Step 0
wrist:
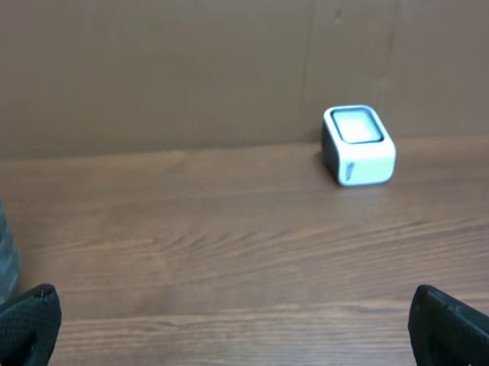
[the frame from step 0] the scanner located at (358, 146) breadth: 11.4 centimetres
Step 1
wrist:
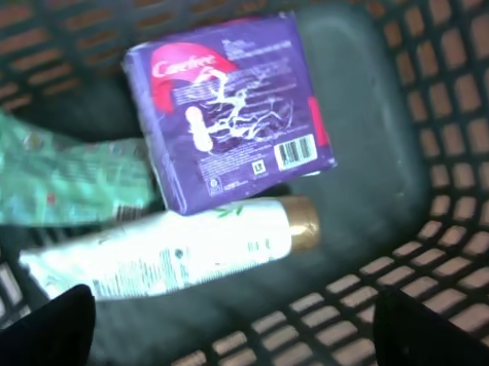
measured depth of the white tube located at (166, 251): 24.5 centimetres
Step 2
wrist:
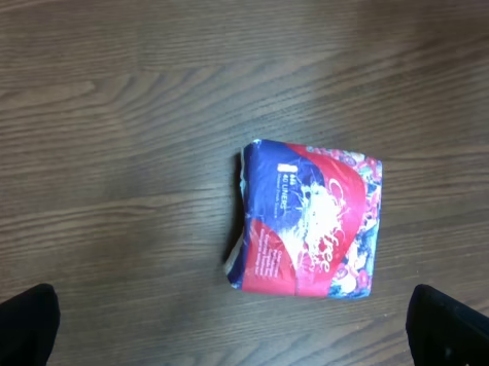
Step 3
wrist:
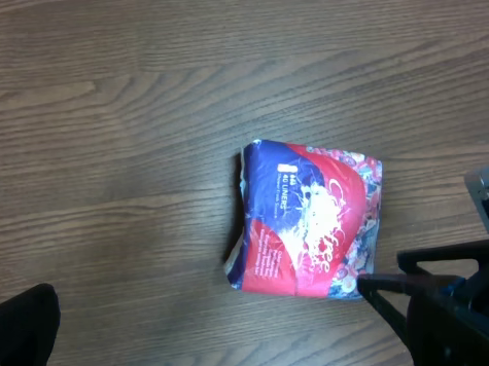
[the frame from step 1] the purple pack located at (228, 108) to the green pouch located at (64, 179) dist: 12.6 centimetres
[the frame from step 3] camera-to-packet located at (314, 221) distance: 28.1 centimetres
